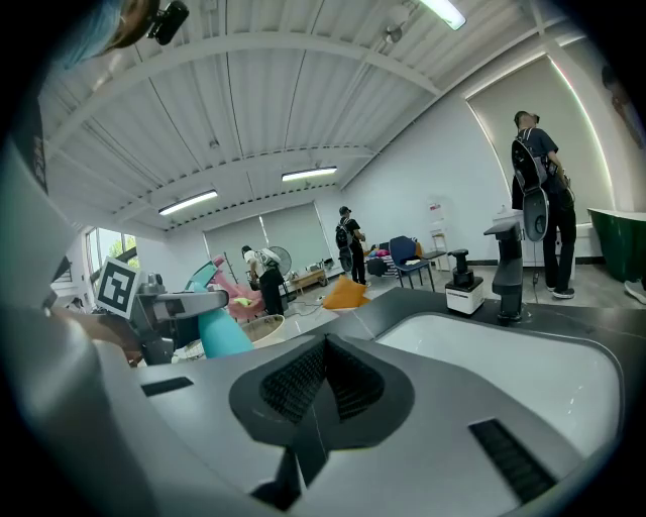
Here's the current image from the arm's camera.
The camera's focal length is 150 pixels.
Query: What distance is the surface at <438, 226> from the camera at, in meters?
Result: 2.197 meters.
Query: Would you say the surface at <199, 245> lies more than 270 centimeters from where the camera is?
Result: Yep.
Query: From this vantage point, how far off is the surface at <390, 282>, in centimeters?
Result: 285.0 centimeters.
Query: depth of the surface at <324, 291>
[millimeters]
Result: 3679 millimeters.
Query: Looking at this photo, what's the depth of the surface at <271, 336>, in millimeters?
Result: 1151 millimeters.
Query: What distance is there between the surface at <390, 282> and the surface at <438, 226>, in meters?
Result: 1.355 meters.
